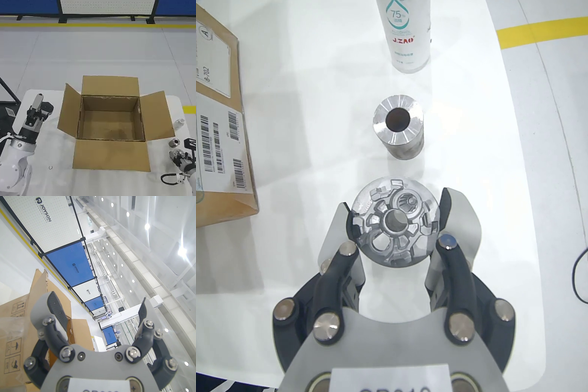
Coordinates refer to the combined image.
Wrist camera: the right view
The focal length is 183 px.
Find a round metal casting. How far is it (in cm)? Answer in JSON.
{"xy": [394, 229], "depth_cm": 10.8}
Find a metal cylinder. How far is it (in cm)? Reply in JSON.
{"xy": [398, 128], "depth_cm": 13.6}
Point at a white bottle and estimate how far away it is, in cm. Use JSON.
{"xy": [405, 30], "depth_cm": 12.9}
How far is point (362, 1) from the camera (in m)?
0.188
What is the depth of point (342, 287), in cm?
7.4
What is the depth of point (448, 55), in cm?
17.5
